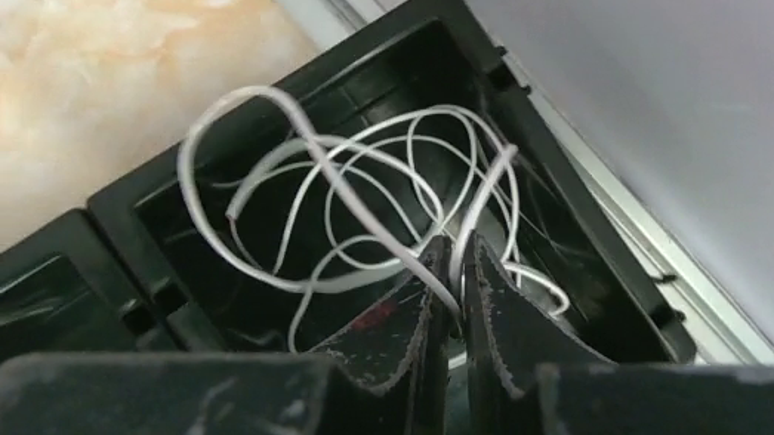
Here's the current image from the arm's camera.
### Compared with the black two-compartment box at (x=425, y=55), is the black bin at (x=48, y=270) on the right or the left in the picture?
left

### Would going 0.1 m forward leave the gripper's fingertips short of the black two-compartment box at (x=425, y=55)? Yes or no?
no

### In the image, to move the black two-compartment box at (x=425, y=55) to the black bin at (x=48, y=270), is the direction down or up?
down

